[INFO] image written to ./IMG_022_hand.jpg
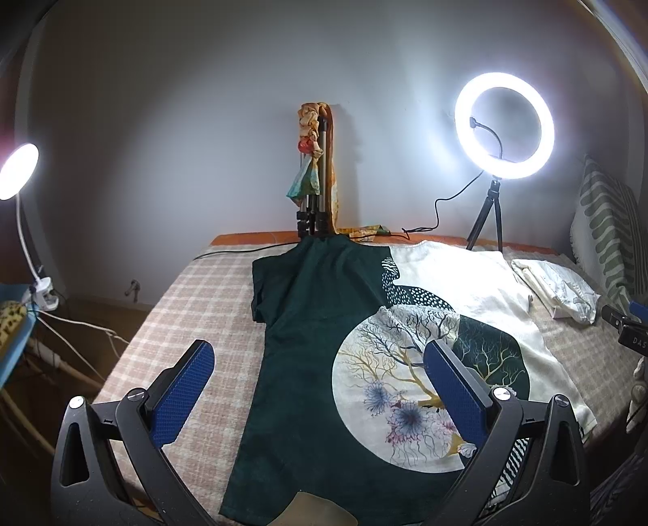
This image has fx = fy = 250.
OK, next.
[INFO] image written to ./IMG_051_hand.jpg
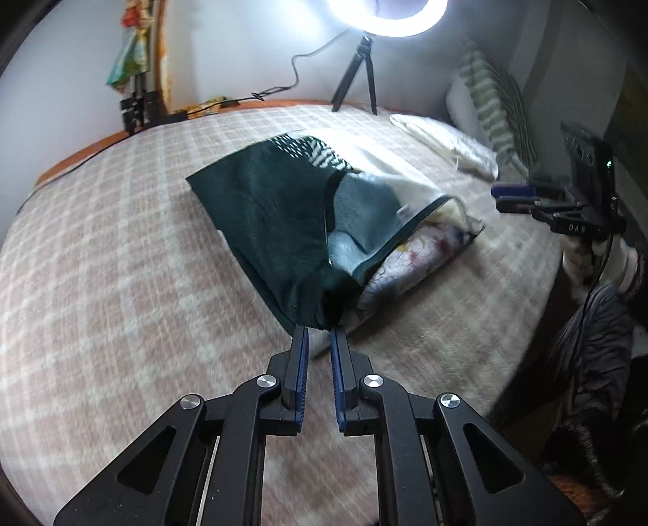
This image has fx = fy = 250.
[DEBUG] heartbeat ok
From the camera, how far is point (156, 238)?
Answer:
188mm
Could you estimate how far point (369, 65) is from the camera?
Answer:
409mm
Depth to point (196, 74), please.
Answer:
332mm
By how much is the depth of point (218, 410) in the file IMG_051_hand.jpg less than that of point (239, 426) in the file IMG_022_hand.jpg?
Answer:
158mm
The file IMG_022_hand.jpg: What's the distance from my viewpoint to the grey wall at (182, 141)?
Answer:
528mm
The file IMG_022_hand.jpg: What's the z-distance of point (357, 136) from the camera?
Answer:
516mm
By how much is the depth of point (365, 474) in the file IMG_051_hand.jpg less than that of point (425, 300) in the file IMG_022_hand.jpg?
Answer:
274mm
